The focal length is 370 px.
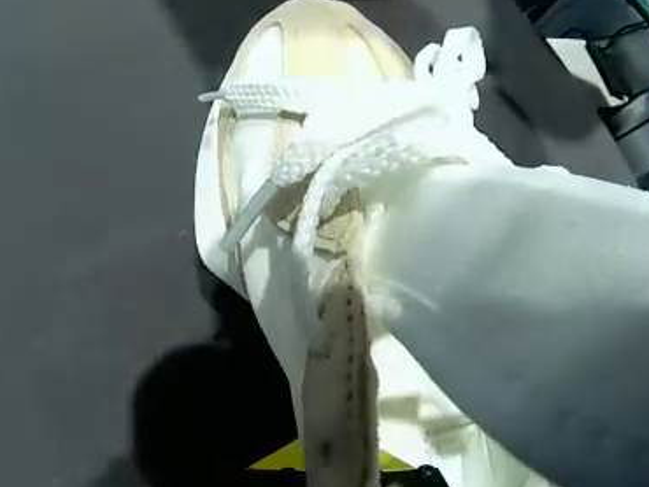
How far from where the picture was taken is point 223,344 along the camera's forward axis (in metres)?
0.187

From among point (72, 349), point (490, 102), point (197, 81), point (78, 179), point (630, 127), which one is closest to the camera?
point (72, 349)

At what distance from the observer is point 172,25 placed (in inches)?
9.47

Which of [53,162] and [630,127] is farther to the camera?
[630,127]

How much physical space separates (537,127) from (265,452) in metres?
0.322

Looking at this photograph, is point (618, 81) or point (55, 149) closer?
point (55, 149)

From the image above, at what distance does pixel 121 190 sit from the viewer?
0.655ft

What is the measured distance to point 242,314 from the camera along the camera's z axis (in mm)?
193

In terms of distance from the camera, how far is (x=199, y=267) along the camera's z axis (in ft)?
0.642

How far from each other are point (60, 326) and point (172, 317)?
0.073m

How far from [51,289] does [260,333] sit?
13.2cm

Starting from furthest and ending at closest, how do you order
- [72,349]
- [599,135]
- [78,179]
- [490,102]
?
[599,135] → [490,102] → [78,179] → [72,349]

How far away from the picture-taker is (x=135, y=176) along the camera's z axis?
8.01 inches

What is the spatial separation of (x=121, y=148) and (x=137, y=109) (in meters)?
0.030

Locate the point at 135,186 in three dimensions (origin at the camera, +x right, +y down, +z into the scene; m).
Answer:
(-0.113, -0.037, 0.202)

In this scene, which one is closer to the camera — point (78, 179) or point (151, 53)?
point (78, 179)

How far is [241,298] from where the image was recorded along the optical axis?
195mm

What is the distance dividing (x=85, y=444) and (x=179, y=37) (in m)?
0.281

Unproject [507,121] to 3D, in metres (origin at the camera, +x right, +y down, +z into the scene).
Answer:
(0.146, -0.105, 0.267)

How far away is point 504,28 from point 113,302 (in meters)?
0.418

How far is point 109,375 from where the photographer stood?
0.558 ft

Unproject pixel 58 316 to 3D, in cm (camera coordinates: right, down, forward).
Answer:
(-15.6, 3.5, 17.3)

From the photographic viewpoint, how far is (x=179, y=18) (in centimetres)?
24.4
